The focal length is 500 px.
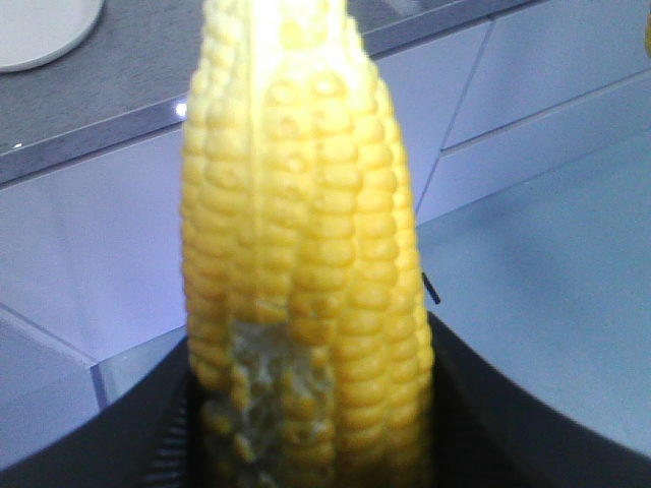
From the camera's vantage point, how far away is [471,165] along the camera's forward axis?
1119mm

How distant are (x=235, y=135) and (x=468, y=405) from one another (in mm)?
57

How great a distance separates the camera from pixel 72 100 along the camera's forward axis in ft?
1.864

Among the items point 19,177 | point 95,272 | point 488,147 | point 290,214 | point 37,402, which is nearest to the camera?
point 290,214

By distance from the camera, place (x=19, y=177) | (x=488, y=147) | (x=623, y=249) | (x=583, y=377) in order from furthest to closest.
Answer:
(x=623, y=249) > (x=583, y=377) > (x=488, y=147) > (x=19, y=177)

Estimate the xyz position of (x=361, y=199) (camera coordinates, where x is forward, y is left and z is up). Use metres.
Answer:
(0.086, -0.008, 0.003)

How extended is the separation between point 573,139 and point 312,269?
135.3 cm

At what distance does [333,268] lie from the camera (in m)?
0.084

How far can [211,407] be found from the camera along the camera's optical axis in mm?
93

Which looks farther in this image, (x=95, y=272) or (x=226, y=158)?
(x=95, y=272)

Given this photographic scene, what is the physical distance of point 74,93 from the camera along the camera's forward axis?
57.3 centimetres

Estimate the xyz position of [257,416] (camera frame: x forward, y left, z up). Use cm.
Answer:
(8.8, 1.0, -3.4)

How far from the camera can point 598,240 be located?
1431 mm

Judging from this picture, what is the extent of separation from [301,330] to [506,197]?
1.539 meters

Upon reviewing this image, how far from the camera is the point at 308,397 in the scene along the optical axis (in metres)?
0.085

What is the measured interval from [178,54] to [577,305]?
120.9cm

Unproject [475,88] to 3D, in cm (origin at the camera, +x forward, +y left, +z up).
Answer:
(85.5, -27.4, 22.1)

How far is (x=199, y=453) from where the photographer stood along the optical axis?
9.4 cm

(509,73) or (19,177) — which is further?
(509,73)

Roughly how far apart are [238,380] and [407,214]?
0.043 meters

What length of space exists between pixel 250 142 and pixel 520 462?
0.196 feet

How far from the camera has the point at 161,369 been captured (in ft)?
0.313

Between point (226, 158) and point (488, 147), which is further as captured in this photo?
point (488, 147)
